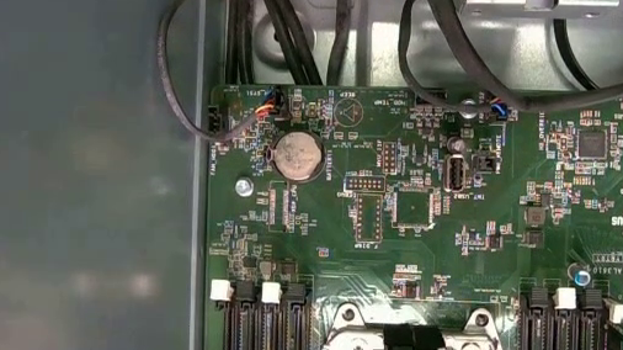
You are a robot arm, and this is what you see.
**Question:** Suppose the photo fades out column by column, beginning on the left. Is the green board at pixel <483, 224> gone before the middle of the picture?
**Answer:** no

**Question:** Is it true that the part of the green board at pixel <483, 224> is anywhere but the left half of the image?
**Answer:** yes

